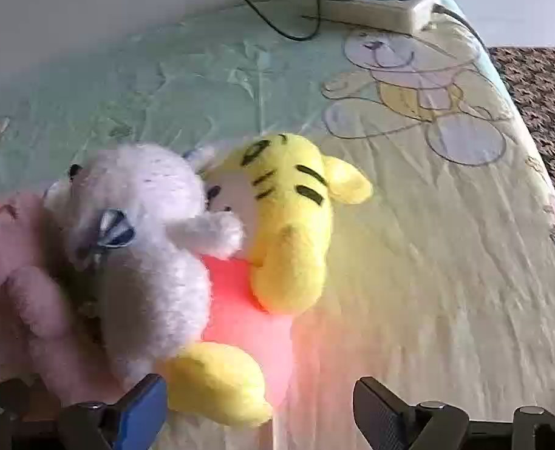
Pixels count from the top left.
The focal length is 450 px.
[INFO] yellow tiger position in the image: column 288, row 242
